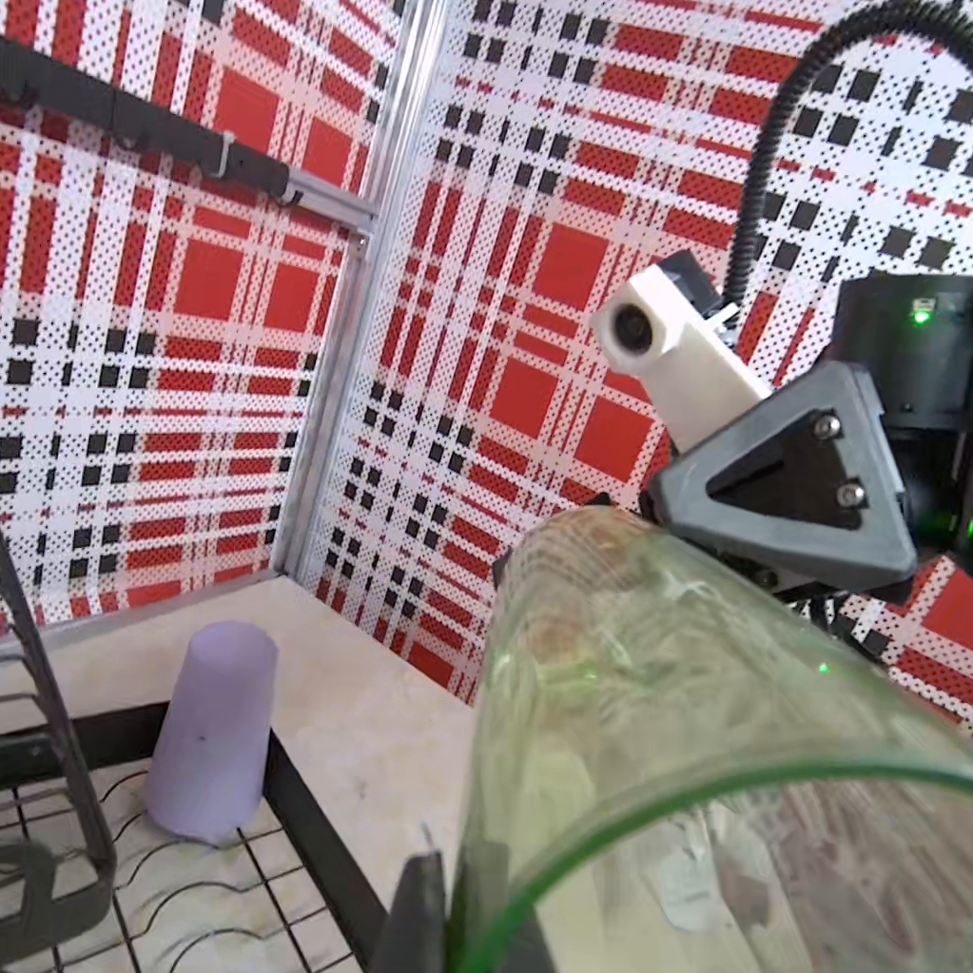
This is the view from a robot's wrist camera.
Operator: 1 inch of clearance, enough for the lilac tumbler seen at column 203, row 791? Answer yes or no.
Robot: No.
